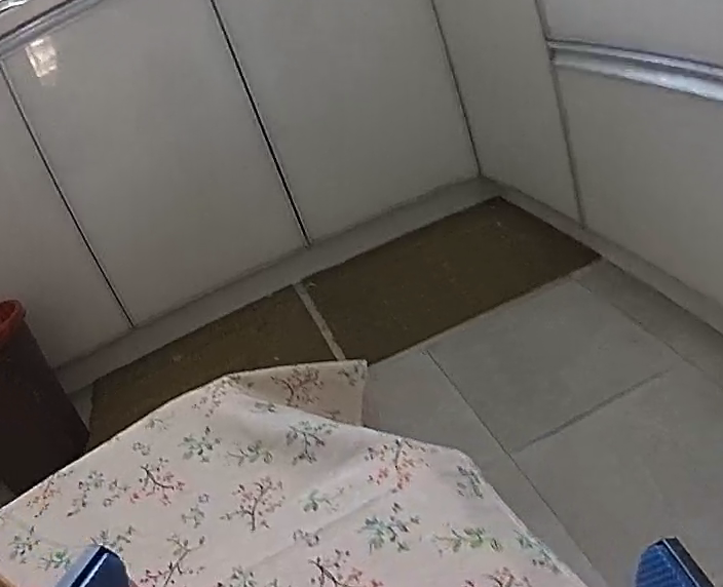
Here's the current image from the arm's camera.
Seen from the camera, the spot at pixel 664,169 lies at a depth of 29.0 in.
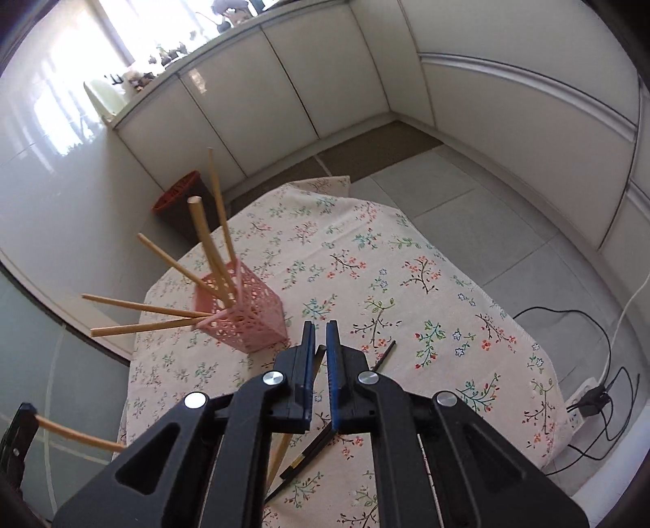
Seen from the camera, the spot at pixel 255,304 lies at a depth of 10.6 in.
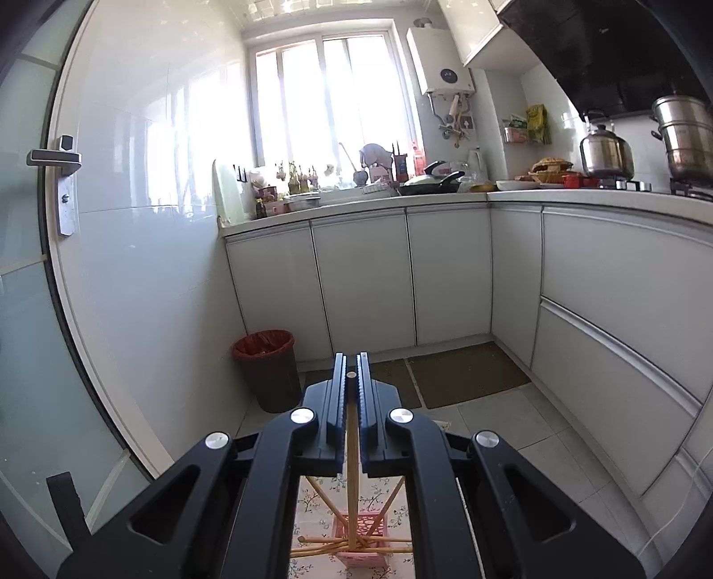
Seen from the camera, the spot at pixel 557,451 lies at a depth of 23.1 in.
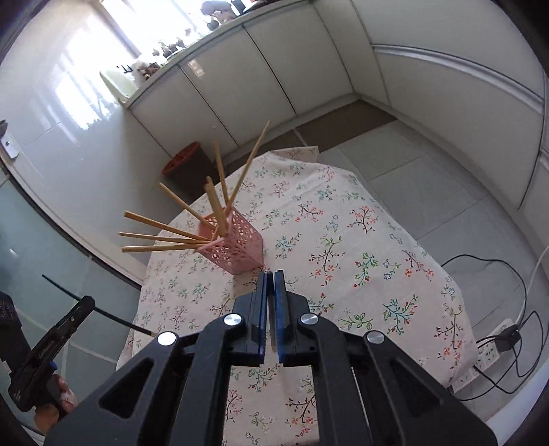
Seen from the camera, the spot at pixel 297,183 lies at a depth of 17.9 in.
